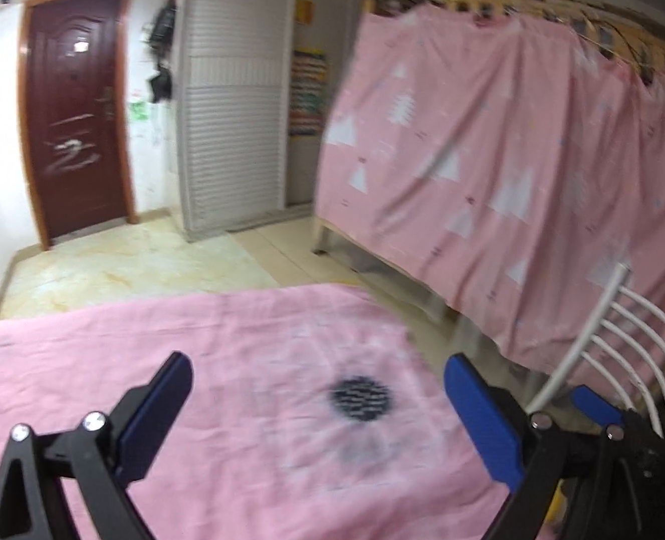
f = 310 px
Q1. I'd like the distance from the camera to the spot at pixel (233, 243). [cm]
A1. 200.2 cm

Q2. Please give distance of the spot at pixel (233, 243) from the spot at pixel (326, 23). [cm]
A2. 180.7 cm

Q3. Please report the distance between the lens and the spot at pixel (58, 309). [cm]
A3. 120.8 cm

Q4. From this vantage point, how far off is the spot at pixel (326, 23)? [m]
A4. 1.774 m

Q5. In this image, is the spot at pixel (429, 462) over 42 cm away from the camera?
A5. No

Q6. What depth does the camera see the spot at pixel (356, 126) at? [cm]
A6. 150.1 cm

